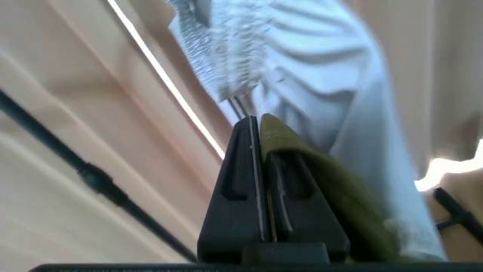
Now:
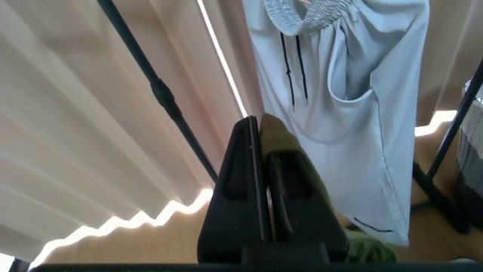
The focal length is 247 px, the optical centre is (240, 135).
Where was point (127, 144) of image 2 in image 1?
[104, 219]
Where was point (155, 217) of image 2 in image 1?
out of view
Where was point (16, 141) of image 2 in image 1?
out of view
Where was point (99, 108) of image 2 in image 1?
[63, 185]
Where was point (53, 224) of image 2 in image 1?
out of view
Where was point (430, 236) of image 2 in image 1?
out of view
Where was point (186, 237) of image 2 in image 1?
out of view
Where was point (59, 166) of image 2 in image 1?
[38, 245]
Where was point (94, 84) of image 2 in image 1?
[53, 162]
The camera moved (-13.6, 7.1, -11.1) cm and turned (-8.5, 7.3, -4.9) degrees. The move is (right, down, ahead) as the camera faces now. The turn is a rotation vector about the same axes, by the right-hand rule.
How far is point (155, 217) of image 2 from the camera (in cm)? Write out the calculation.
In image 1: out of view, so can't triangulate
Depth by eye ≈ 115.5 cm
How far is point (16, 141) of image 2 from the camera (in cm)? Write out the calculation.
In image 1: out of view, so can't triangulate
Depth by eye ≈ 70.8 cm
